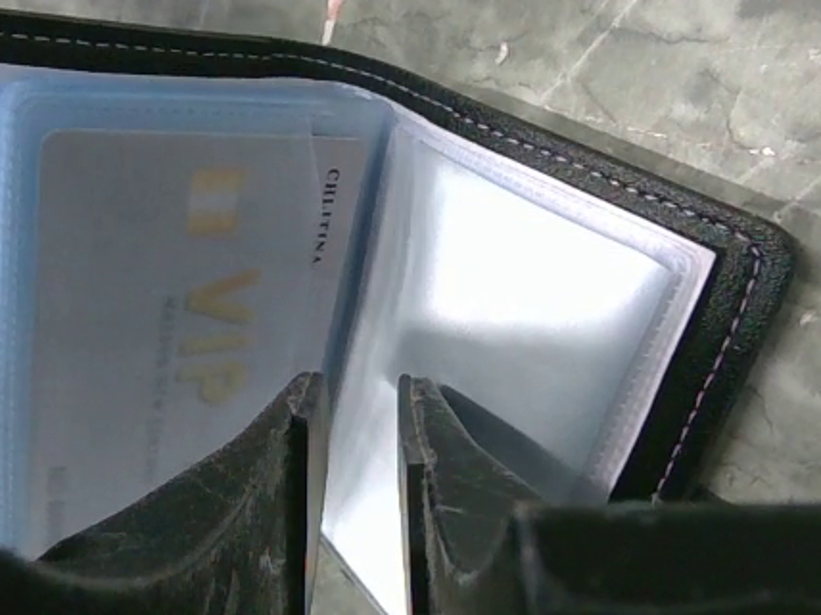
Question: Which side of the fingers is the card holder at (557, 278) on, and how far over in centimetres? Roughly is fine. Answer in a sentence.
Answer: The lateral move that lines the hand up with the card holder at (557, 278) is 3 centimeters right.

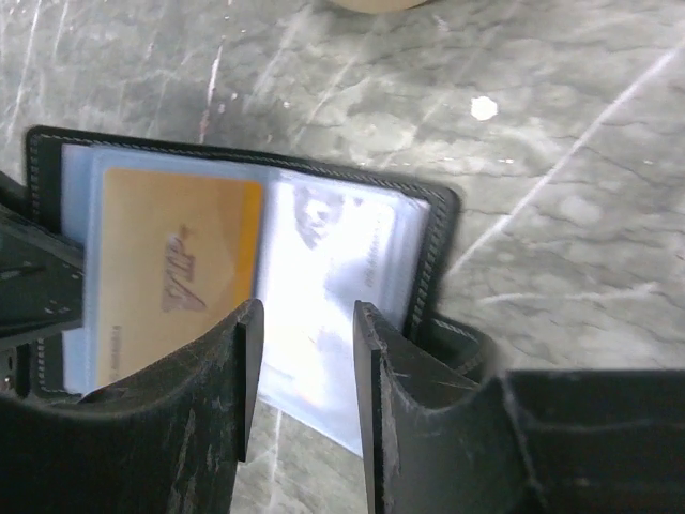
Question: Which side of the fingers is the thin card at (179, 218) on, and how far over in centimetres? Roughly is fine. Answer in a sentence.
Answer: The lateral move that lines the hand up with the thin card at (179, 218) is 5 centimeters left.

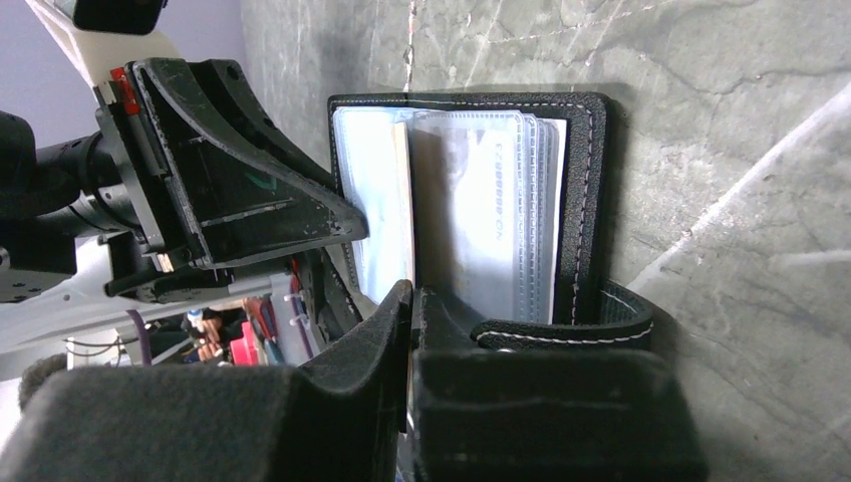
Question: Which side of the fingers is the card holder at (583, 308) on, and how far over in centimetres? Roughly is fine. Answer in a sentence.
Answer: The lateral move that lines the hand up with the card holder is 4 centimeters right.

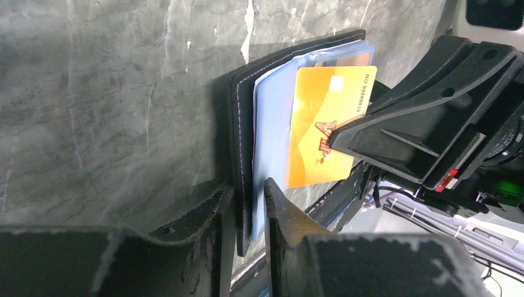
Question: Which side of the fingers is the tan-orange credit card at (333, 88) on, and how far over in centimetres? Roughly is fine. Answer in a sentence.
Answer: The lateral move that lines the hand up with the tan-orange credit card at (333, 88) is 5 centimeters right.

